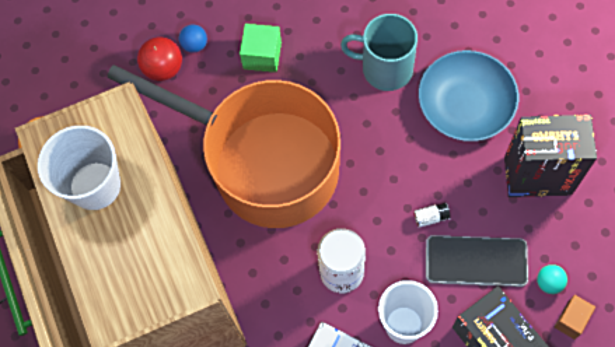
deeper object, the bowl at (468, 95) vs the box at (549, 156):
bowl
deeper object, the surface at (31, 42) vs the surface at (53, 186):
surface at (31, 42)
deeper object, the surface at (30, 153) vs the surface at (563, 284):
surface at (563, 284)
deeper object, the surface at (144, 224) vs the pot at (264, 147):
pot at (264, 147)
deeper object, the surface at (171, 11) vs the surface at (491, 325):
surface at (171, 11)
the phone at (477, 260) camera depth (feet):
5
